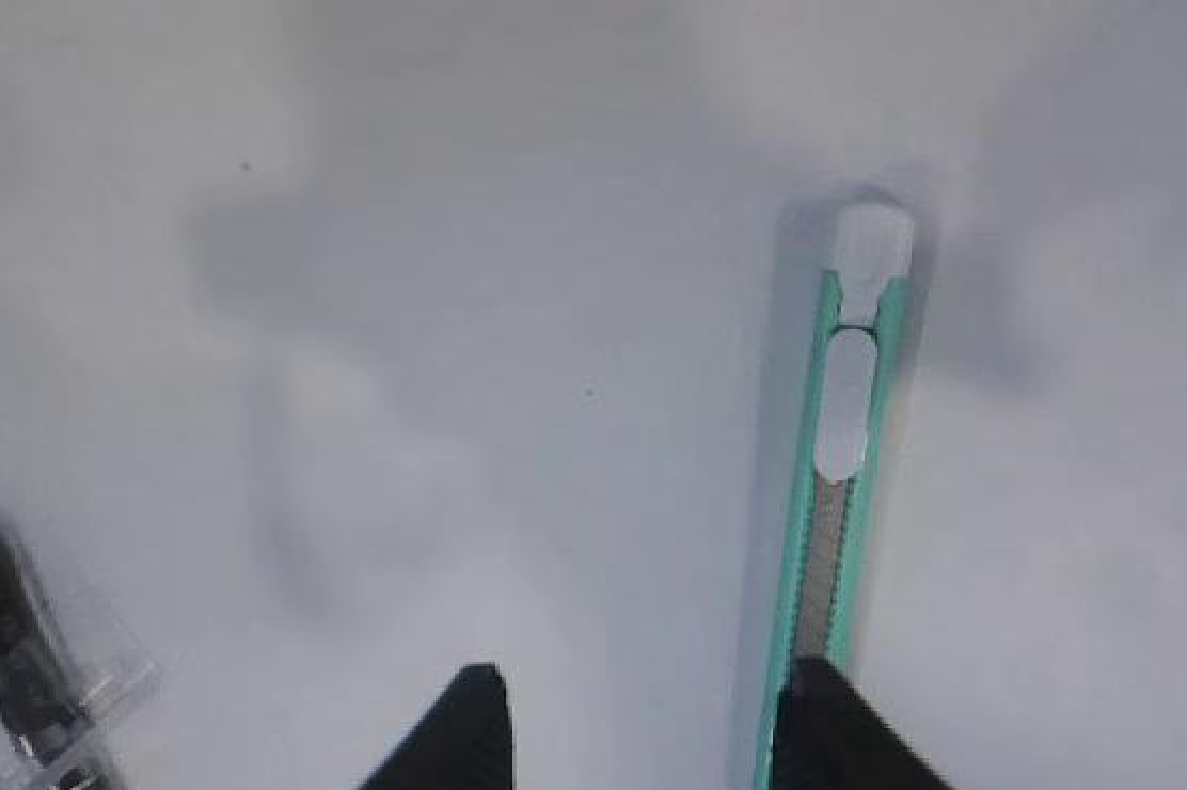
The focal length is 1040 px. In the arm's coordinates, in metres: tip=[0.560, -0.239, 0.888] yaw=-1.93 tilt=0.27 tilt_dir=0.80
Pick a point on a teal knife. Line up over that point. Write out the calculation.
Teal knife: at (837, 507)
Spot straight below the gripper: (740, 458)
Gap right in the picture ~ 0.019 m
Gap up in the picture ~ -0.006 m
Picture right, in the arm's axes = (cos(yaw), sin(yaw)) = (cos(-1.93), sin(-1.93)) = (-0.352, -0.936)
Picture up, in the arm's axes = (-sin(yaw), cos(yaw)) = (0.936, -0.352)
Move = gap right * picture right + gap up * picture up = 0.019 * (-0.352, -0.936) + (-0.006) * (0.936, -0.352) = (-0.012, -0.016) m
Goal = tip + move = (0.560, -0.239) + (-0.012, -0.016) = (0.548, -0.255) m
Distance to move = sqrt((-0.012)**2 + (-0.016)**2) = 0.02000 m
Already lined up (within 0.02 m)? 0.02000 >= 0.02, so no
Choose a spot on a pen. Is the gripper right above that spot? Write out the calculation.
Pen: at (43, 737)
Spot straight below the gripper: (740, 458)
Gap right in the picture ~ -0.158 m
Gap up in the picture ~ -0.073 m
Picture right, in the arm's axes = (cos(yaw), sin(yaw)) = (cos(-1.93), sin(-1.93)) = (-0.352, -0.936)
Picture up, in the arm's axes = (-sin(yaw), cos(yaw)) = (0.936, -0.352)
Move = gap right * picture right + gap up * picture up = -0.158 * (-0.352, -0.936) + (-0.073) * (0.936, -0.352) = (-0.013, 0.174) m
Goal = tip + move = (0.560, -0.239) + (-0.013, 0.174) = (0.547, -0.065) m
Distance to move = sqrt((-0.013)**2 + 0.174**2) = 0.174 m
Lined up (within 0.02 m)? 0.174 >= 0.02, so no
